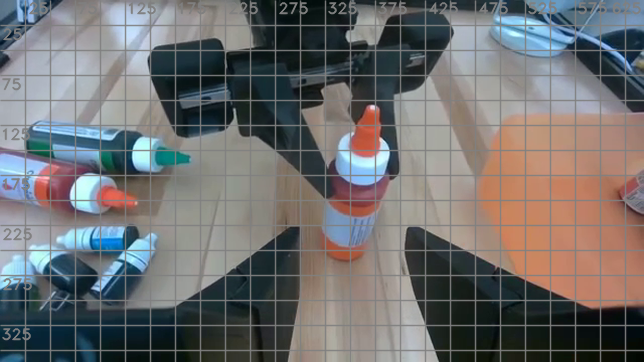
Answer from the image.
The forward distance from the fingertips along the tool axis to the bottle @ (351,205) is 72mm.
